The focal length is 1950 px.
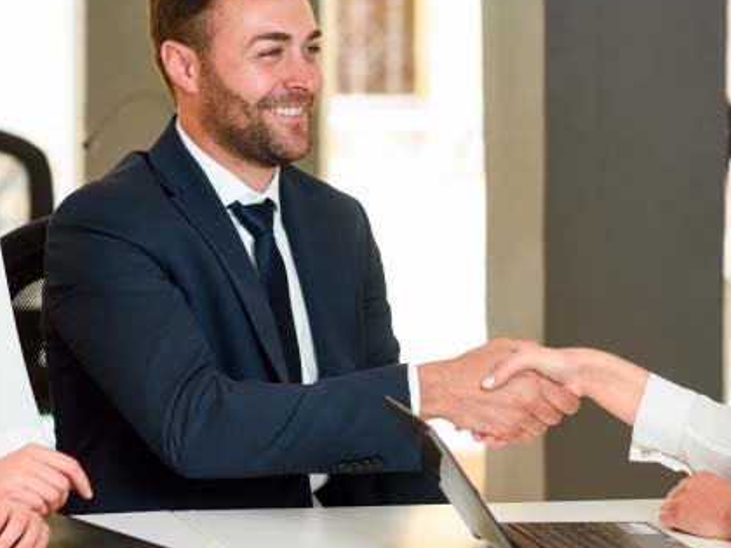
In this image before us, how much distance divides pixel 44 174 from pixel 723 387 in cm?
141

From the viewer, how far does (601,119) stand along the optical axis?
3.46 metres

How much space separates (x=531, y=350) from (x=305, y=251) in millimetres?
447

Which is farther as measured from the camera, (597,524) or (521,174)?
(521,174)

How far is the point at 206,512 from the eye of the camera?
2.18m

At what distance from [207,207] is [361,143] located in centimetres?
601

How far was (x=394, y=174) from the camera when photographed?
8.53 meters

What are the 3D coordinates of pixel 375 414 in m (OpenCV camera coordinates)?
(0.01, 0.17, 2.32)

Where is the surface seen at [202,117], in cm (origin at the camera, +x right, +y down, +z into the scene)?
(-23, -22, 276)

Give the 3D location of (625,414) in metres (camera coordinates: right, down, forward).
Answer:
(0.31, 0.17, 2.36)

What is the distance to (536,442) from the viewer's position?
3515 mm

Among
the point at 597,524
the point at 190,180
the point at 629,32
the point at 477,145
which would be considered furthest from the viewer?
the point at 477,145

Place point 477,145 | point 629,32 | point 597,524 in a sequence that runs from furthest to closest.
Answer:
point 477,145, point 629,32, point 597,524

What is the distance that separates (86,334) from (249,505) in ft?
1.02

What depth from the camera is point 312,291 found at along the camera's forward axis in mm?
2713

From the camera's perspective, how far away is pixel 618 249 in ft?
11.5

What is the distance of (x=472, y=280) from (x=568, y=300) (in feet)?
16.4

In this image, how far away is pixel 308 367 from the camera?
2.67 m

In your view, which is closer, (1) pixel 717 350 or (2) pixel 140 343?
(2) pixel 140 343

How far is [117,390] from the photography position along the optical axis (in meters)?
2.42

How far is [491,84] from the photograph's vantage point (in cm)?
365

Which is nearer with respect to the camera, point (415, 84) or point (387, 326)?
point (387, 326)

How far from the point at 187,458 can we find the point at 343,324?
474mm
